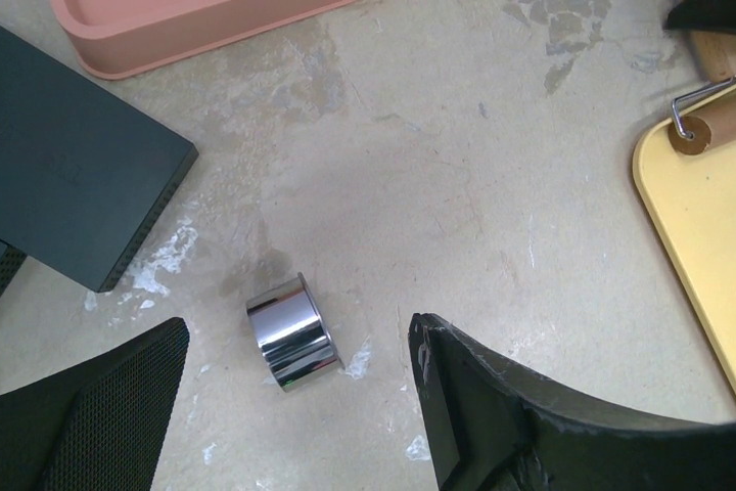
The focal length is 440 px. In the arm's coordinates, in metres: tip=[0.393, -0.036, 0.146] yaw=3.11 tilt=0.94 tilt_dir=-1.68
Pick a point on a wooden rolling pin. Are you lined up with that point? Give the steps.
Wooden rolling pin: at (720, 123)
Going straight down, the gripper lands at: (293, 310)
Gap right in the image ≈ 0.296 m
Gap up in the image ≈ 0.127 m
Image right, in the arm's axes = (cos(yaw), sin(yaw)) = (cos(3.11), sin(3.11)) = (-1.000, 0.032)
Image up, in the arm's axes = (-sin(yaw), cos(yaw)) = (-0.032, -1.000)
Move = gap right × image right + gap up × image up = 0.296 × (-1.000, 0.032) + 0.127 × (-0.032, -1.000) = (-0.300, -0.118) m
Goal = tip + move = (0.393, -0.036) + (-0.300, -0.118) = (0.093, -0.154) m
Length of the move = √((-0.300)² + (-0.118)²) = 0.322 m
Lined up (within 0.02 m)? 0.322 ≥ 0.02, so no
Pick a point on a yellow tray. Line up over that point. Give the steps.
Yellow tray: at (695, 188)
Going straight down, the gripper lands at: (293, 310)
Gap right in the image ≈ 0.302 m
Gap up in the image ≈ 0.088 m
Image right, in the arm's axes = (cos(yaw), sin(yaw)) = (cos(3.11), sin(3.11)) = (-1.000, 0.032)
Image up, in the arm's axes = (-sin(yaw), cos(yaw)) = (-0.032, -1.000)
Move = gap right × image right + gap up × image up = 0.302 × (-1.000, 0.032) + 0.088 × (-0.032, -1.000) = (-0.305, -0.078) m
Goal = tip + move = (0.393, -0.036) + (-0.305, -0.078) = (0.088, -0.114) m
Length of the move = √((-0.305)² + (-0.078)²) = 0.315 m
Lined up before the move (within 0.02 m)? 0.315 ≥ 0.02, so no
